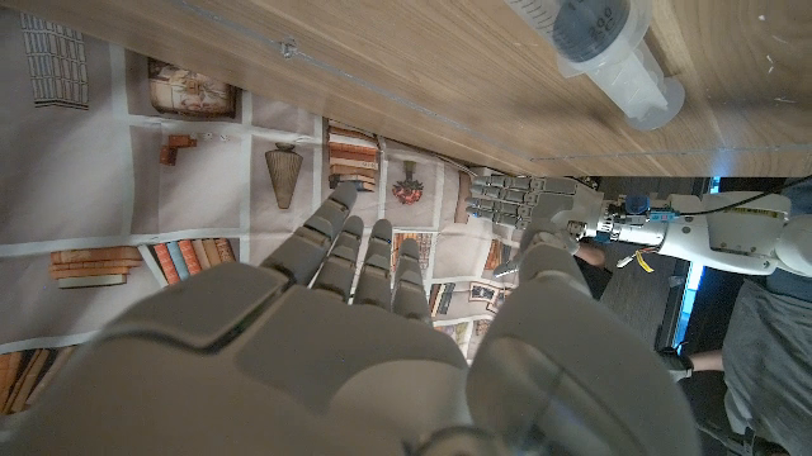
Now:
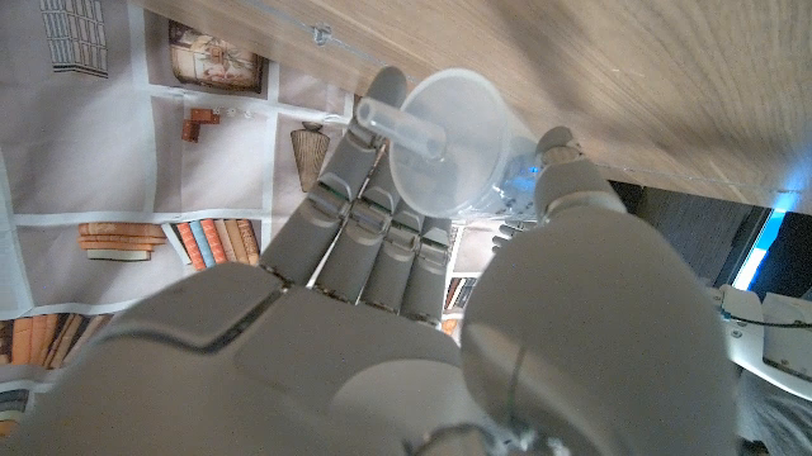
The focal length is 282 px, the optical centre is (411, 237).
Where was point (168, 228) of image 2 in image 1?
[144, 250]
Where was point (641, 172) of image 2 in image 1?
[580, 159]
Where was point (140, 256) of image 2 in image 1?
[115, 280]
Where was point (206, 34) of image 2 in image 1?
[182, 69]
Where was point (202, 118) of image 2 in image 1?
[179, 143]
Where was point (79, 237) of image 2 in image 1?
[51, 266]
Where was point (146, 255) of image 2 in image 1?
[122, 278]
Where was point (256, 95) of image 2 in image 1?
[231, 120]
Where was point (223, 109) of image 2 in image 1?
[200, 134]
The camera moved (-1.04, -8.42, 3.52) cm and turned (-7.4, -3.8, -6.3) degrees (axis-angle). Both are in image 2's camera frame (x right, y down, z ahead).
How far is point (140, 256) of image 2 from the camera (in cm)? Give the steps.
In image 1: (115, 280)
Lens distortion: small
Corrected for the turn = (115, 280) rotated by (7.4, 3.8, 6.3) degrees = (152, 212)
Shift in y = 212 - 256 = -44 px
Pixels from centre = 212 - 237 = -25 px
Depth = (focal length × move down - pixels from centre × move ahead) / shift = (282 × (-8.42) - (-25) × 3.52) / (-44) = (-2374.44 - (-88)) / (-44) = -2286.44 / (-44) = 52.0 cm
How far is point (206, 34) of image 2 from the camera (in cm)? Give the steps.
In image 1: (182, 69)
Lens distortion: small, but non-square pixels can throw off triangulation
Depth by eye ≈ 46.6 cm
